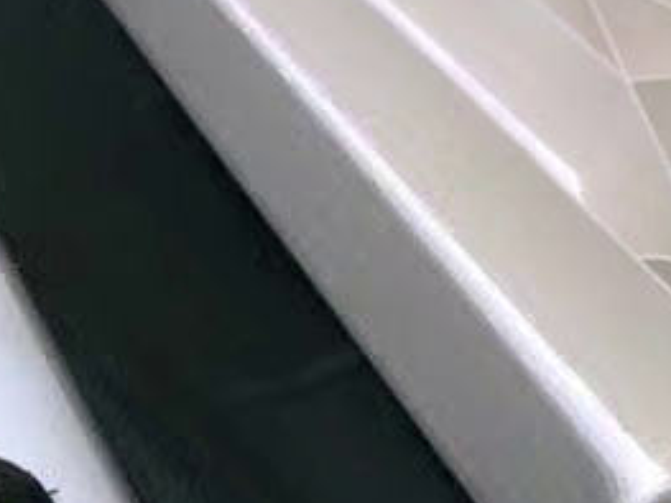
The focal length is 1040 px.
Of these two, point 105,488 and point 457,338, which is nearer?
point 105,488

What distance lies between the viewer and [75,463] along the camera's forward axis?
150mm

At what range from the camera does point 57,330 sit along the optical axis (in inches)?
7.85

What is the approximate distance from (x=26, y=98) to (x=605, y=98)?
0.158 m

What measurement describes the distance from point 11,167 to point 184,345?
66mm

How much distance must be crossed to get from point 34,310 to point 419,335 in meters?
0.076

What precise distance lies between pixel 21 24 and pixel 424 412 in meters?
0.166

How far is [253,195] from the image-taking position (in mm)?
255

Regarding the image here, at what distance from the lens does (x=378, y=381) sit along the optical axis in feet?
0.707

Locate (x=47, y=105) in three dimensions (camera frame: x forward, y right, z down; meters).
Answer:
(0.263, -0.072, -0.036)

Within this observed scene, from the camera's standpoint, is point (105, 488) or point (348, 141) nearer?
point (105, 488)

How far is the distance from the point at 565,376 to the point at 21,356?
9.2 cm

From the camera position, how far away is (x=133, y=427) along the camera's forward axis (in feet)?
0.604

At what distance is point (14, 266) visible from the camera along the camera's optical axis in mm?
211

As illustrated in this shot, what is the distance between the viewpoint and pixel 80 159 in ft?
0.816

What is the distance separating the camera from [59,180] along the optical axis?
240 millimetres

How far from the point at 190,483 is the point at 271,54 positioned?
0.111 meters

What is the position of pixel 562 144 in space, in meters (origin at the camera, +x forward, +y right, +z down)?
(0.307, 0.065, -0.030)

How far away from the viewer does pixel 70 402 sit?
163 millimetres

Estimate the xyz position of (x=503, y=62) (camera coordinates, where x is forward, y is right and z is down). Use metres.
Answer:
(0.336, 0.052, -0.058)
